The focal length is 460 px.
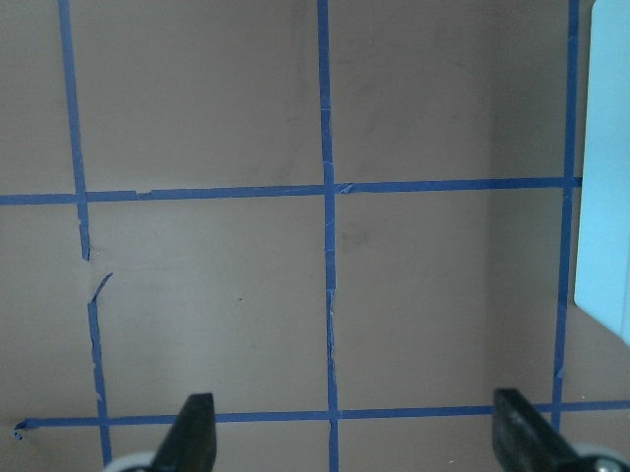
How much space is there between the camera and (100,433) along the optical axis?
495mm

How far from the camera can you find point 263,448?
19.61 inches

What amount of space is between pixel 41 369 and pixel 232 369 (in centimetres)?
20.2

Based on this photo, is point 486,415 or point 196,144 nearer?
point 196,144

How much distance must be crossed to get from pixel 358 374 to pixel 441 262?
147 millimetres

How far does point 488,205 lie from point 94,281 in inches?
16.00

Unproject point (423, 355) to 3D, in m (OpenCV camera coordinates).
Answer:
(0.112, 0.126, 0.482)

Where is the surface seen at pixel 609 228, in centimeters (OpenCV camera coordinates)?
(26.2, -0.7, 40.8)

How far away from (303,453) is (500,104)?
16.40 inches

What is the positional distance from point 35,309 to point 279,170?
0.291m

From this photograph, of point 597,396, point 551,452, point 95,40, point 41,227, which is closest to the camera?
point 551,452

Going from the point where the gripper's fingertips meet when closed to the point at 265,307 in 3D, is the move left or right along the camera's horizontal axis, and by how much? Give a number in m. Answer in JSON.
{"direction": "left", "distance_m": 0.065}

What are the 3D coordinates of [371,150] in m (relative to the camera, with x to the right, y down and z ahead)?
(0.053, -0.084, 0.449)

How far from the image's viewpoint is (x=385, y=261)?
466mm

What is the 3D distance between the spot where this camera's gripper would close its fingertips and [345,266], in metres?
0.309

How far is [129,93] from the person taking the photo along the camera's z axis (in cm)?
44.0

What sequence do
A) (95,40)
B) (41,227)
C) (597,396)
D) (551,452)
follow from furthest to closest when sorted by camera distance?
(597,396) > (41,227) > (95,40) > (551,452)

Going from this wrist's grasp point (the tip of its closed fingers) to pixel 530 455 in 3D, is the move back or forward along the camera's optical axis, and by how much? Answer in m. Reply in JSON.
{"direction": "back", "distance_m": 0.041}

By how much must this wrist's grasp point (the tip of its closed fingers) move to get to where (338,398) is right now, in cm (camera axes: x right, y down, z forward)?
(1.1, 11.6, 33.0)

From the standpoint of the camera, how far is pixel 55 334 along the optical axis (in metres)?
0.477

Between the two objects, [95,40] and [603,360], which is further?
[603,360]

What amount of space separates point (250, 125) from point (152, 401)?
0.309 metres

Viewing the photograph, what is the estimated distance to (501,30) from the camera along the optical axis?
1.418ft

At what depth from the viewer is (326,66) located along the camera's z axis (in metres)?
0.437

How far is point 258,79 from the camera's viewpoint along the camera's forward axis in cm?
43.8

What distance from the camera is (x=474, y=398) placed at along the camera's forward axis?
1.609ft
